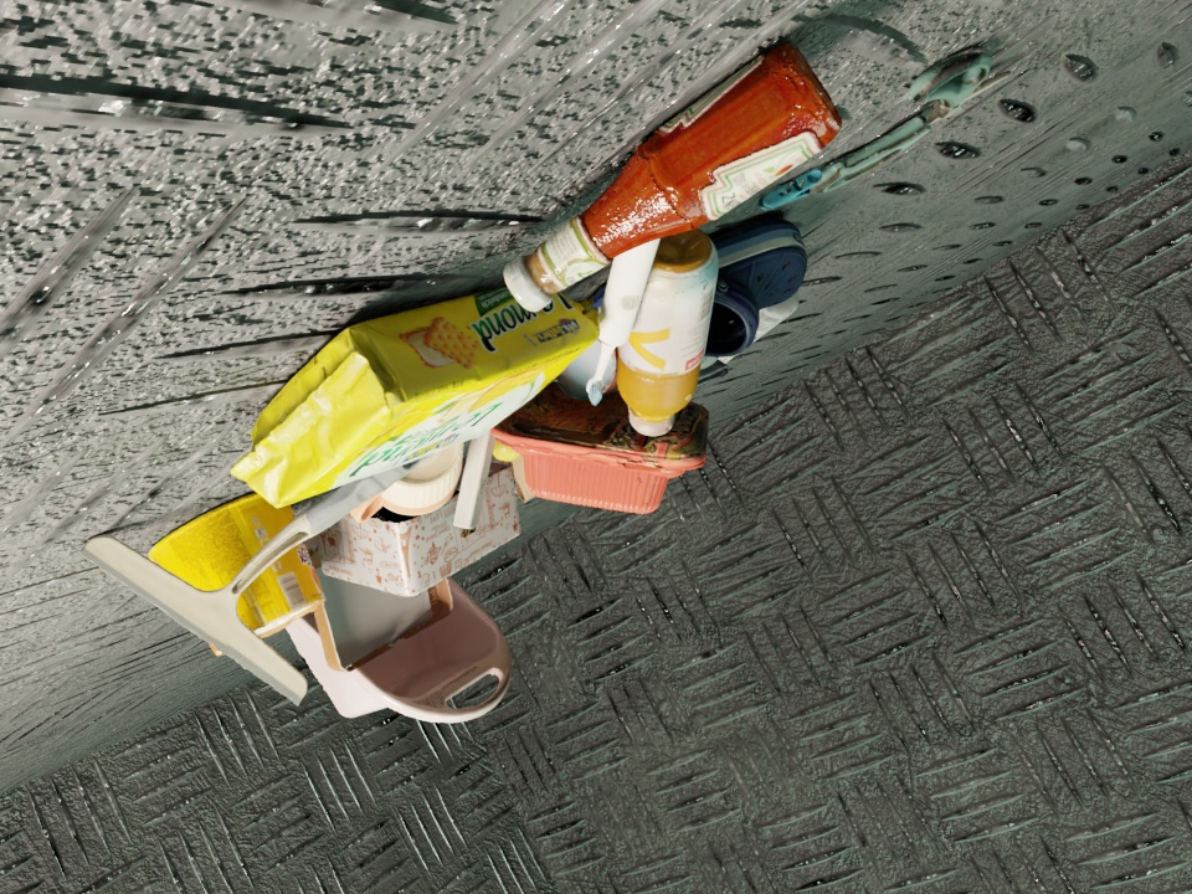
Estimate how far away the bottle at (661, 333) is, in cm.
87.3
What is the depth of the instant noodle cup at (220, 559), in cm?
102.3
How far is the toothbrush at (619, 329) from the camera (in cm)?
80.7
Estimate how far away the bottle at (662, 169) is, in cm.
65.1
